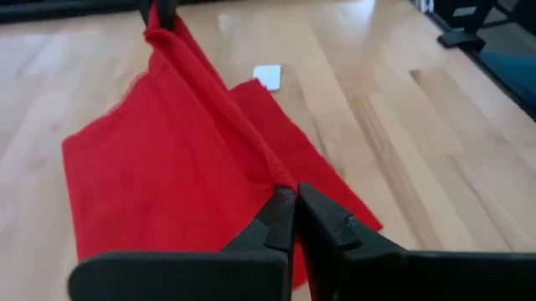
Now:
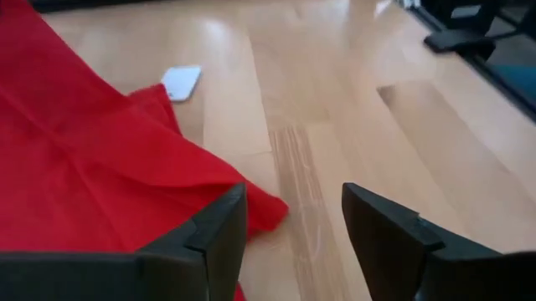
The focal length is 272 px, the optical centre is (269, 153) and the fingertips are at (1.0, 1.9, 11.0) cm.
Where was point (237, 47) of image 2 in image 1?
[306, 42]
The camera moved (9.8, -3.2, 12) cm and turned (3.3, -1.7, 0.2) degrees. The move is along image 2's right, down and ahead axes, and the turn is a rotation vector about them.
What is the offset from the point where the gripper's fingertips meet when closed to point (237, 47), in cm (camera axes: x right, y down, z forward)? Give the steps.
Match in image 1: (306, 42)
Lens distortion: small
Corrected for the turn = (306, 42) rotated by (-3.3, 1.7, -0.2) degrees = (313, 59)
Shift in x = 313 − 237 = 76 px
Pixels from centre = 313 − 269 = 44 px
Depth = (focal length × move right − pixels from centre × move ahead) / shift = (272 × 9.8 − 44 × 12) / 76 = (2665.6 − 528) / 76 = 2137.6 / 76 = 28.1 cm
Right of the camera = (x − centre x) × depth / focal length = (237 − 269) × 28.1 / 272 = -3.3 cm
Down from the camera = (y − centre y) × depth / focal length = (47 − 153) × 28.1 / 272 = -11.0 cm
Offset = (right, down, depth) − fingertips = (-3.3, -11.0, 28.1) − (1.0, 1.9, 11.0) = (-4.3, -12.9, 17.1) cm
Between the fingers? no
